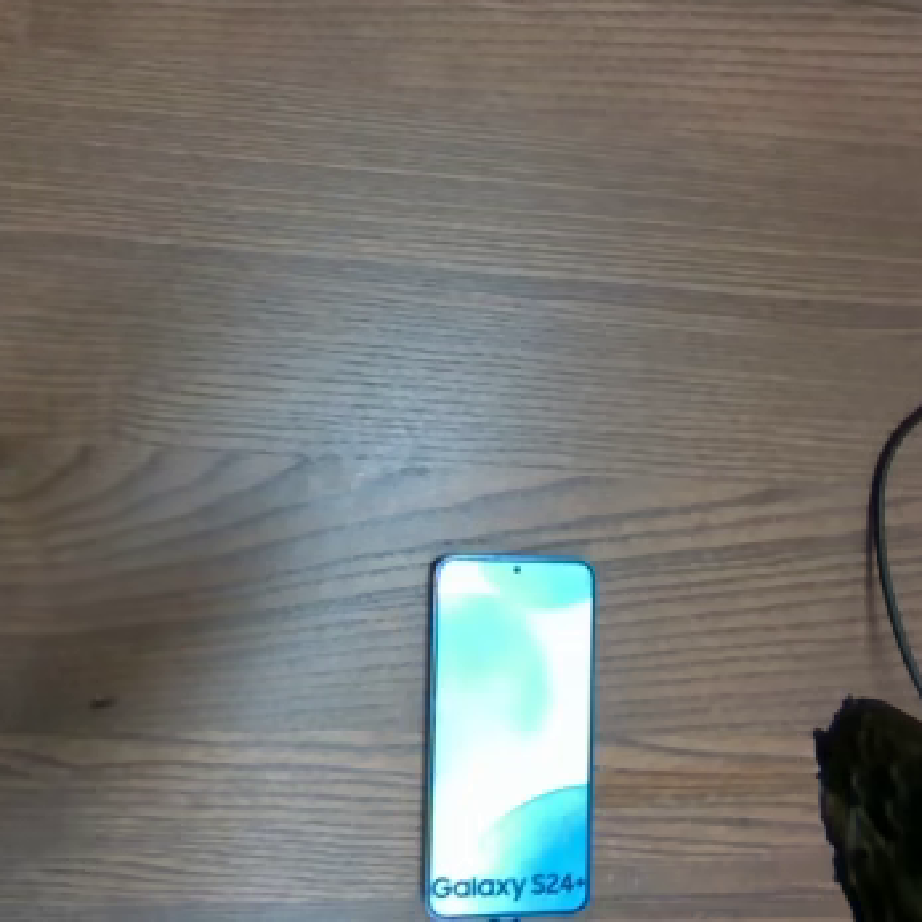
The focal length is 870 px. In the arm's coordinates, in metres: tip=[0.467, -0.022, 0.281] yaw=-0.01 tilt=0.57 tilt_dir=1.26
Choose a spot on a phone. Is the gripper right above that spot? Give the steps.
Phone: at (506, 843)
Going straight down, the gripper lands at: (229, 576)
Gap right in the picture ≈ 0.122 m
Gap up in the picture ≈ -0.116 m
Picture right, in the arm's axes = (cos(yaw), sin(yaw)) = (cos(-0.01), sin(-0.01)) = (1.000, -0.010)
Picture up, in the arm's axes = (-sin(yaw), cos(yaw)) = (0.010, 1.000)
Move = gap right × picture right + gap up × picture up = 0.122 × (1.000, -0.010) + (-0.116) × (0.010, 1.000) = (0.121, -0.117) m
New position = tip + move = (0.467, -0.022) + (0.121, -0.117) = (0.588, -0.139) m
Length of the move = √(0.121² + (-0.117)²) = 0.168 m
Lined up (within 0.02 m)? 0.168 ≥ 0.02, so no
